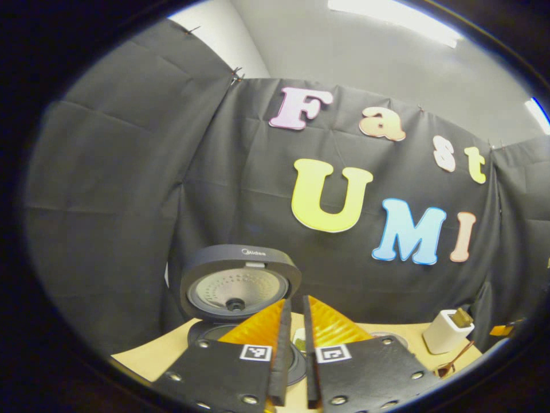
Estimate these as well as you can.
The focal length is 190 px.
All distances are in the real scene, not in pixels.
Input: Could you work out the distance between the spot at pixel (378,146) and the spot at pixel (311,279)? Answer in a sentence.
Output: distance from the spot at pixel (378,146) to the spot at pixel (311,279) is roughly 83.9 cm
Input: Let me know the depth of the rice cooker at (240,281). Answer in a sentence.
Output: The rice cooker at (240,281) sits 35.3 cm from the camera.
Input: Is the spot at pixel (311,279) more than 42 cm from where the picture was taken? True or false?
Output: true
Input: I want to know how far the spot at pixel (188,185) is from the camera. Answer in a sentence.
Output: From where the picture was taken, the spot at pixel (188,185) is about 94.1 cm away.
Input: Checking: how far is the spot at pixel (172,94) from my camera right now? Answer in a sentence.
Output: The z-distance from the camera to the spot at pixel (172,94) is 68.1 cm.
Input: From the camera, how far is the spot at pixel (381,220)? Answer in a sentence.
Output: The camera depth at the spot at pixel (381,220) is 74.9 cm.
